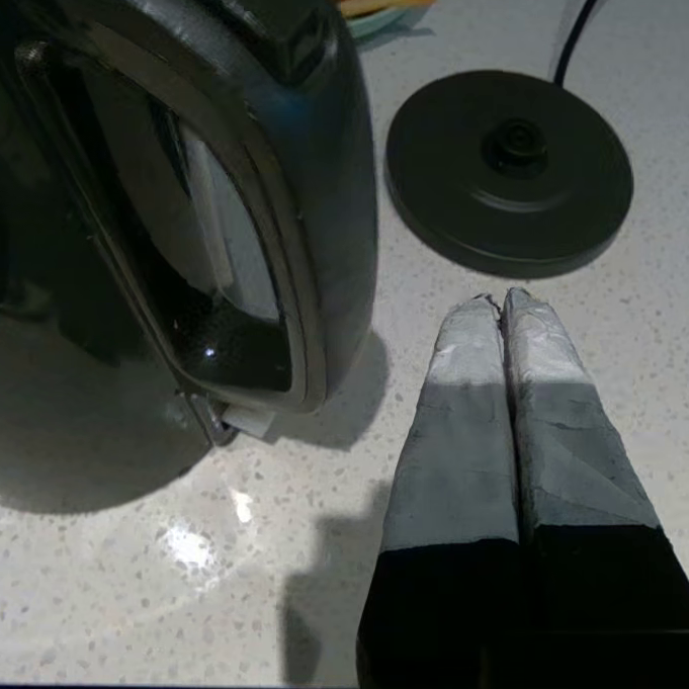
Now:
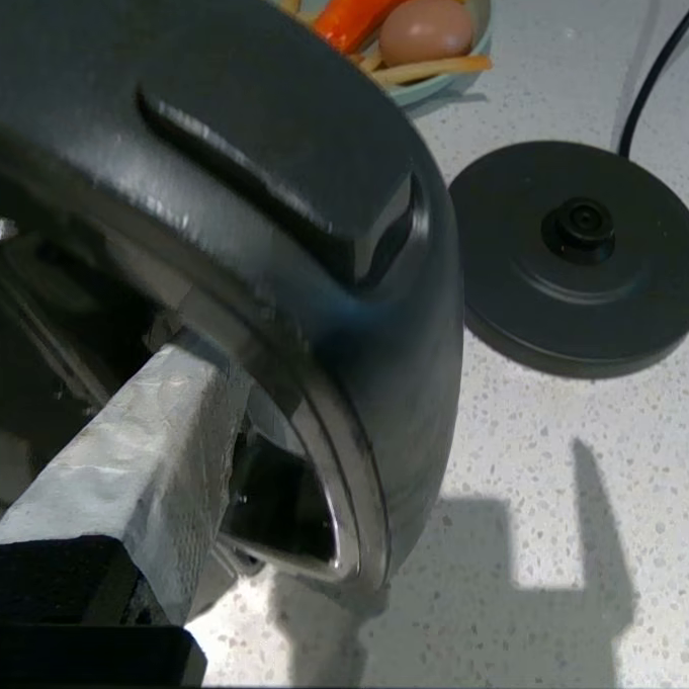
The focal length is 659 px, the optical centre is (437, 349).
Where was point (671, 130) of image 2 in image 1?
[603, 62]
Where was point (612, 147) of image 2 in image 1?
[548, 77]
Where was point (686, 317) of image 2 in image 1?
[611, 224]
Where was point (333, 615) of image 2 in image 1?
[301, 474]
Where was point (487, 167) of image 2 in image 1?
[432, 93]
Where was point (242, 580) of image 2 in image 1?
[218, 448]
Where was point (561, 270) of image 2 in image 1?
[498, 183]
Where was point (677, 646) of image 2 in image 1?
hidden
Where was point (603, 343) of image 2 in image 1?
[536, 245]
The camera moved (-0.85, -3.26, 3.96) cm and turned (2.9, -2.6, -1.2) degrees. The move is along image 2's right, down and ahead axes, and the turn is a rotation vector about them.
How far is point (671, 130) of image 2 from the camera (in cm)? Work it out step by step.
In image 1: (603, 62)
Lens distortion: small
With the camera's turn undone = (603, 62) rotated by (-2.9, 2.6, 1.2) degrees = (637, 101)
Disparity in x = 637 - 671 = -34 px
Pixels from centre = 637 - 437 = 200 px
Depth = (focal length * move right - pixels from centre * move ahead) / disparity = (659 * (-0.85) - 200 * 3.96) / (-34) = (-560.15 - 792) / (-34) = -1352.15 / (-34) = 39.8 cm
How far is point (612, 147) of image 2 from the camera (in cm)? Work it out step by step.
In image 1: (548, 77)
Lens distortion: small
With the camera's turn undone = (548, 77) rotated by (-2.9, 2.6, 1.2) degrees = (582, 116)
Disparity in y = 116 - 147 = -31 px
Pixels from centre = 116 - 349 = -233 px
Depth = (focal length * move down - pixels from centre * move ahead) / disparity = (659 * (-3.26) - (-233) * 3.96) / (-31) = (-2148.34 - (-922.68)) / (-31) = -1225.66 / (-31) = 39.5 cm
